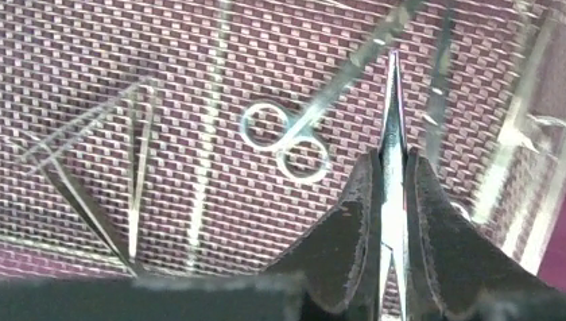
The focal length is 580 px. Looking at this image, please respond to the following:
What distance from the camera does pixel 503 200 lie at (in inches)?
12.00

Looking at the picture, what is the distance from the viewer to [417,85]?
11.48 inches

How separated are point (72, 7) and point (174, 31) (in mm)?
54

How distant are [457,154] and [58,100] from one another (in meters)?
0.218

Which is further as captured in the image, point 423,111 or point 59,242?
point 59,242

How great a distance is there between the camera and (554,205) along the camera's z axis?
0.235m

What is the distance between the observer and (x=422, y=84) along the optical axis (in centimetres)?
29.1

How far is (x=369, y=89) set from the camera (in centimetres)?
29.8

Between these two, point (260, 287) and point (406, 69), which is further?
point (406, 69)

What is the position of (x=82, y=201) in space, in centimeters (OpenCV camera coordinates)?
(-11.0, 2.2, 36.2)

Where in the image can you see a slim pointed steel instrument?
(396, 118)

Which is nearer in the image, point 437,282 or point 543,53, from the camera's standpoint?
point 437,282

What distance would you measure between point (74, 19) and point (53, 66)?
0.098ft

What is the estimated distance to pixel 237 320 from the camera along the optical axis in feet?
0.113

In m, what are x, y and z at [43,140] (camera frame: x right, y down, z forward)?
(-0.129, -0.012, 0.354)

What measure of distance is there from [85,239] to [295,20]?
18.4 cm

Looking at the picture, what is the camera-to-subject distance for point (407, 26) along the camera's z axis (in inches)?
11.06

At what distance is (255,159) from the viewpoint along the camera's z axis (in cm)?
32.9
